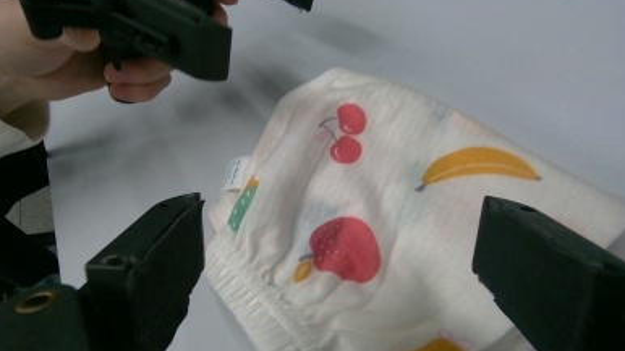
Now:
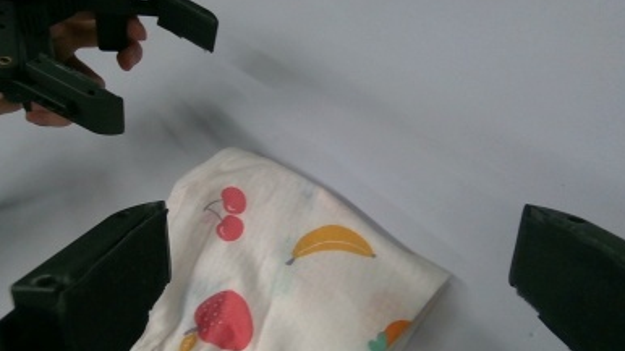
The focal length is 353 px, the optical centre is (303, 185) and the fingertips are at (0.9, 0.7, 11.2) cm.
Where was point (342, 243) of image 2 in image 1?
[492, 166]
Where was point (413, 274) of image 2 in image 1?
[598, 198]
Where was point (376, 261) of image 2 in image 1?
[542, 184]
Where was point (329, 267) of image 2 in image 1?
[474, 193]
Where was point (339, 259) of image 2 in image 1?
[487, 184]
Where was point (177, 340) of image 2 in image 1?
[290, 266]
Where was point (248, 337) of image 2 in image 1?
[374, 267]
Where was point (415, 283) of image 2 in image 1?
[602, 209]
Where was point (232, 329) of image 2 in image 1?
[351, 259]
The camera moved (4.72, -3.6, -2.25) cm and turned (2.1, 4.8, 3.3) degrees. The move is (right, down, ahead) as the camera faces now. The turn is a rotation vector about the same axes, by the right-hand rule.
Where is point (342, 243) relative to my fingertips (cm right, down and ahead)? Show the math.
In image 1: (492, 166)
Lens distortion: small
With the camera's turn undone = (492, 166) rotated by (-2.1, -4.8, -3.3) degrees = (454, 170)
Disparity in x = 454 - 342 = 112 px
Pixels from centre = 454 - 303 = 151 px
Depth = (focal length * move right - pixels from centre * move ahead) / disparity = (353 * 4.72 - 151 * (-2.25)) / 112 = (1666.16 - (-339.75)) / 112 = 2005.91 / 112 = 17.9 cm
Right of the camera = (x - centre x) * depth / focal length = (342 - 303) * 17.9 / 353 = 2.0 cm
Down from the camera = (y - centre y) * depth / focal length = (243 - 185) * 17.9 / 353 = 2.9 cm
From the fingertips = (right, down, depth) - fingertips = (2.0, 2.9, 17.9) - (0.9, 0.7, 11.2) = (1.1, 2.2, 6.7) cm
Between the fingers? no
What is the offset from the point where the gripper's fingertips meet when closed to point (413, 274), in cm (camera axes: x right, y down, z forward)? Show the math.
In image 1: (598, 198)
Lens distortion: small
With the camera's turn undone = (598, 198) rotated by (-2.1, -4.8, -3.3) degrees = (552, 195)
Disparity in x = 552 - 413 = 139 px
Pixels from centre = 552 - 303 = 249 px
Depth = (focal length * move right - pixels from centre * move ahead) / disparity = (353 * 4.72 - 249 * (-2.25)) / 139 = (1666.16 - (-560.25)) / 139 = 2226.41 / 139 = 16.0 cm
Right of the camera = (x - centre x) * depth / focal length = (413 - 303) * 16.0 / 353 = 5.0 cm
Down from the camera = (y - centre y) * depth / focal length = (274 - 185) * 16.0 / 353 = 4.0 cm
From the fingertips = (right, down, depth) - fingertips = (5.0, 4.0, 16.0) - (0.9, 0.7, 11.2) = (4.1, 3.3, 4.8) cm
Between the fingers? no
